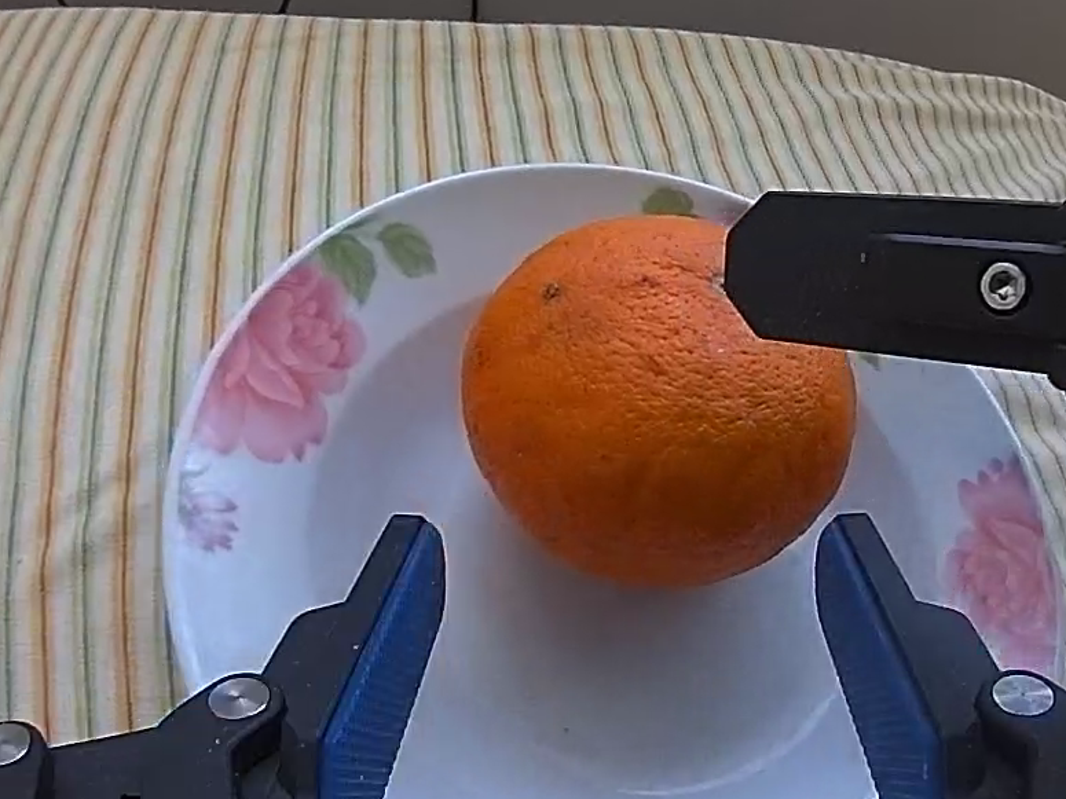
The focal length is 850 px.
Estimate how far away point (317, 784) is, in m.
0.068
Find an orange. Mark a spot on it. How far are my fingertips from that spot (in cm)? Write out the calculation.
Where the fingertips would meet: at (628, 534), depth ≈ 13.1 cm
Orange: at (649, 440), depth ≈ 12.8 cm
Forward = object depth − fingertip depth = 12.8 − 13.1 = -0.3 cm
Right of the fingertips ≈ 0.3 cm
Down from the fingertips ≈ -1.6 cm
Straight-line distance = √(forward² + right² + down²) = √((-0.3)² + 0.3² + (-1.6)²) = 1.7 cm
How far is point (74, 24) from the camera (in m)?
0.229
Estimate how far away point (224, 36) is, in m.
0.246
